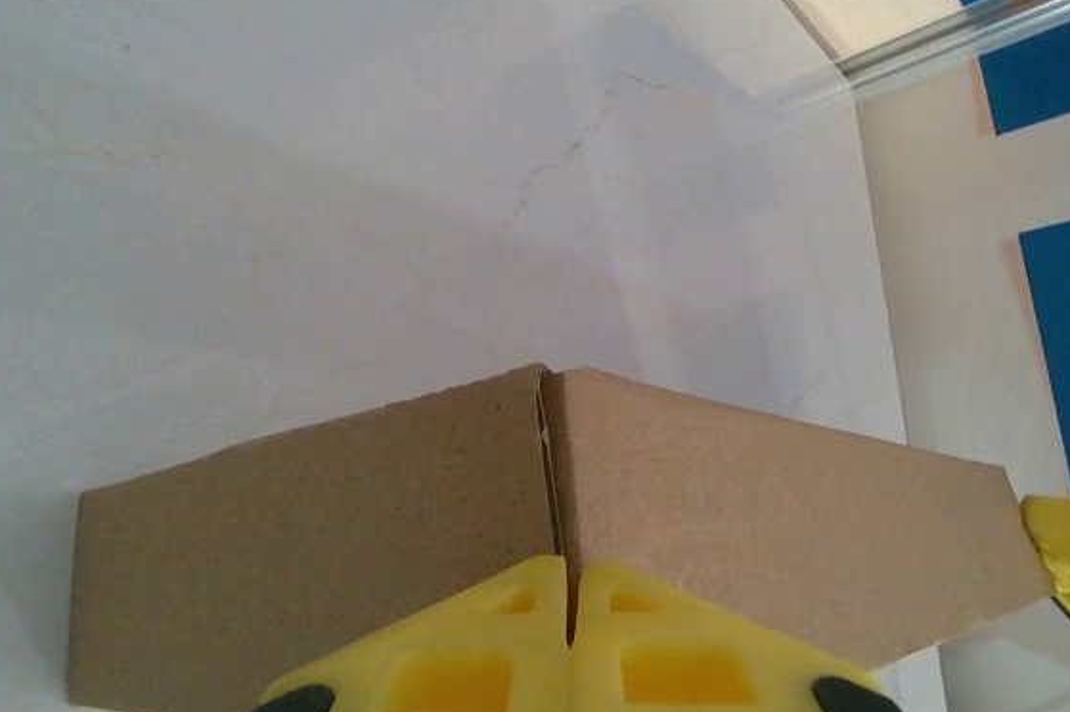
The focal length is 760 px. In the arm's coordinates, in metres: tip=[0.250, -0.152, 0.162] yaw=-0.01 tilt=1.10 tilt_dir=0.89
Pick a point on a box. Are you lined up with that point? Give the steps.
Box: pixel (228, 567)
Going straight down, the gripper lands at: (349, 598)
Offset right in the picture: about -0.003 m
Offset up in the picture: about 0.005 m
Picture right, in the arm's axes = (cos(yaw), sin(yaw)) = (cos(-0.01), sin(-0.01)) = (1.000, -0.010)
Picture up, in the arm's axes = (-sin(yaw), cos(yaw)) = (0.010, 1.000)
Move = offset right * picture right + offset up * picture up = -0.003 * (1.000, -0.010) + 0.005 * (0.010, 1.000) = (-0.003, 0.005) m
Target = tip + move = (0.250, -0.152) + (-0.003, 0.005) = (0.247, -0.147) m
Distance to move = sqrt((-0.003)^2 + 0.005^2) = 0.006 m
Lined up (within 0.02 m)? 0.006 < 0.02, so yes
